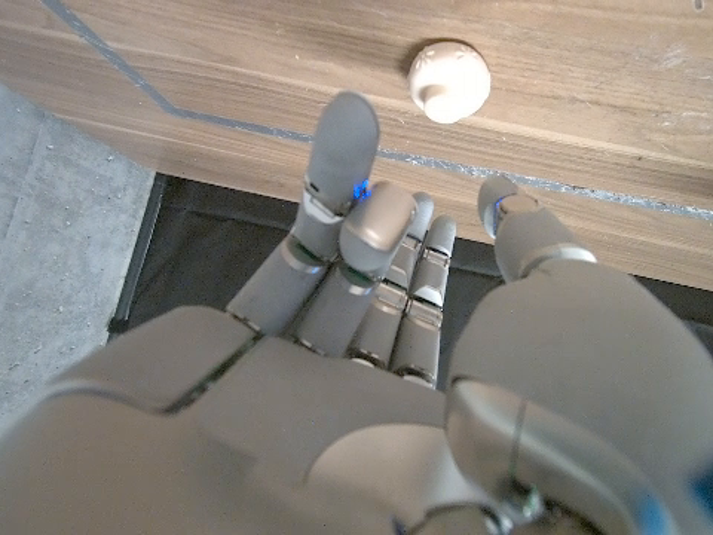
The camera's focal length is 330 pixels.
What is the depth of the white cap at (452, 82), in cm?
19.4
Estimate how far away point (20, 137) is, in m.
0.409
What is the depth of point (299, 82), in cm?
25.4
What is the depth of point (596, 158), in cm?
26.3
